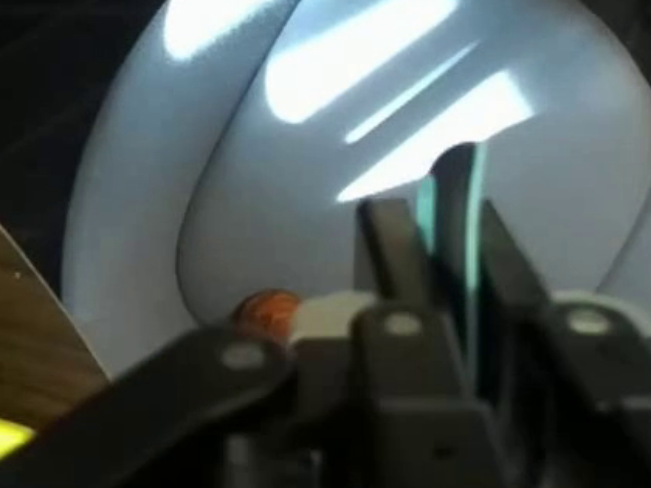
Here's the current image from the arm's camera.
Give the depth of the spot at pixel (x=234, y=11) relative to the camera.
Around 95.7cm
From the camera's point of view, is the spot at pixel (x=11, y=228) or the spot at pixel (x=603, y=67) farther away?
The spot at pixel (x=11, y=228)
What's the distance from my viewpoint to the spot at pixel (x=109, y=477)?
Around 10.1cm
